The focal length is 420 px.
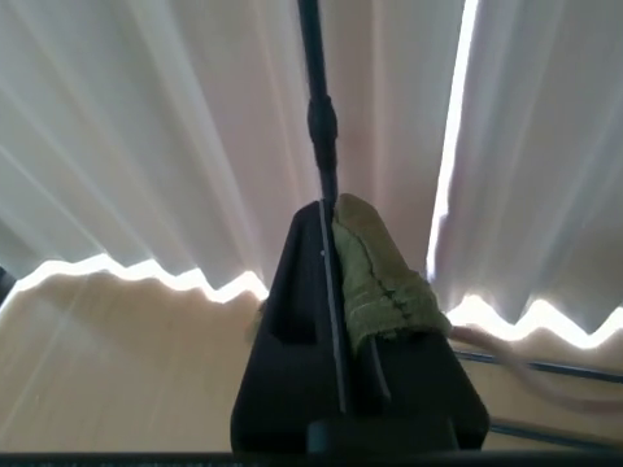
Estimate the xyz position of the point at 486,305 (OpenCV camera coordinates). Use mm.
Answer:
(448, 185, 1113)

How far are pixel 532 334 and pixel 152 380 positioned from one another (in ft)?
3.383

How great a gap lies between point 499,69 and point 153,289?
117.2 centimetres

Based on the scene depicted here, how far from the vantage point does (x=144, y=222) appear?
42.26 inches

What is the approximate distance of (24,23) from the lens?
2.162 feet

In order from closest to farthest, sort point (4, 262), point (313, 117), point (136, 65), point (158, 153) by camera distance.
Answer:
point (313, 117), point (136, 65), point (158, 153), point (4, 262)

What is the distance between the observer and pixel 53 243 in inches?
51.80

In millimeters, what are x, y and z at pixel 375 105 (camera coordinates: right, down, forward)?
(104, -211, 703)

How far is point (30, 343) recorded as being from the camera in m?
1.330

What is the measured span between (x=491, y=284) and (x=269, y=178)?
1.920 feet

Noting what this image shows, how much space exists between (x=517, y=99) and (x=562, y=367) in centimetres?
73.2

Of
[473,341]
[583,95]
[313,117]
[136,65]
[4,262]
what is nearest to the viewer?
[313,117]

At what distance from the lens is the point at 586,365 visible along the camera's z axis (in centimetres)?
103.4

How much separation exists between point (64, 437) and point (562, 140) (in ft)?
4.450

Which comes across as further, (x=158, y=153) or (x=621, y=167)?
(x=158, y=153)

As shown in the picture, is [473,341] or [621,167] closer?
[621,167]

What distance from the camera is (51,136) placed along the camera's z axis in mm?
881

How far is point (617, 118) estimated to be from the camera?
59.2 cm

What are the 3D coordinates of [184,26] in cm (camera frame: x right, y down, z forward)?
(-17.7, -28.9, 58.7)

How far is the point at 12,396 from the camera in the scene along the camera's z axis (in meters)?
1.237

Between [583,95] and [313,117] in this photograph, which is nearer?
[313,117]

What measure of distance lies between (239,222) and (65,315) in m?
0.790

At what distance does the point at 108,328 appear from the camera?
4.305ft
